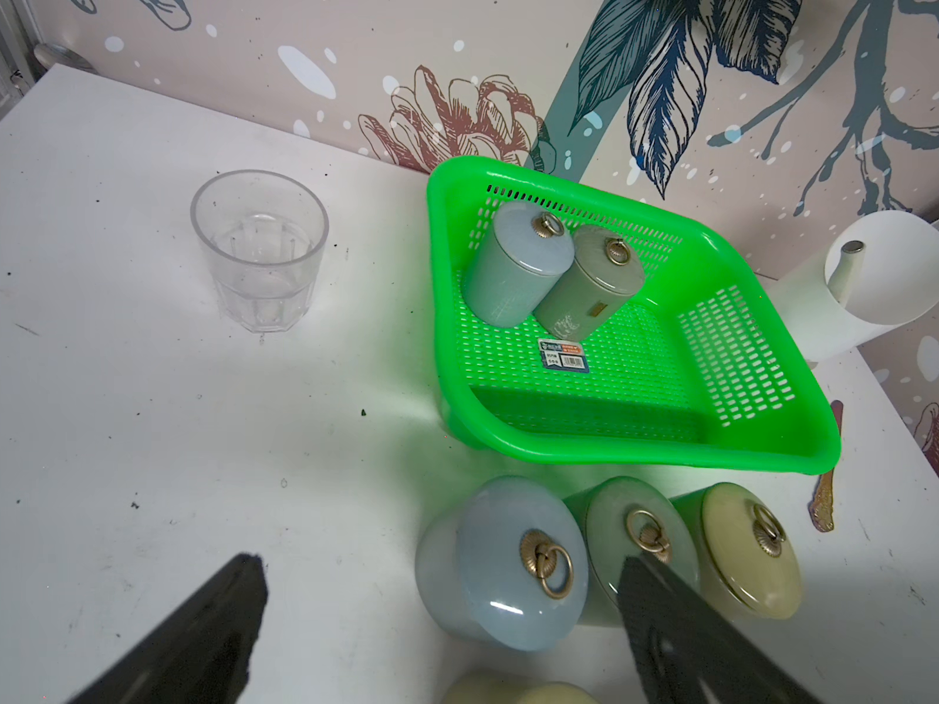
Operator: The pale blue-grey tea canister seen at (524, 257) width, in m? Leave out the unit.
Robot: 0.069
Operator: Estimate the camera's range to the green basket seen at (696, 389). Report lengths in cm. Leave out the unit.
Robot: 43.1
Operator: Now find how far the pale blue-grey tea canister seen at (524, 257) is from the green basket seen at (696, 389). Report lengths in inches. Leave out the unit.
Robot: 10.4
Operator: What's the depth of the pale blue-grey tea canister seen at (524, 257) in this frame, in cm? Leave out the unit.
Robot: 31.8
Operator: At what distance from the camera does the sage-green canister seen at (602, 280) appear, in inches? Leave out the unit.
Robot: 13.2
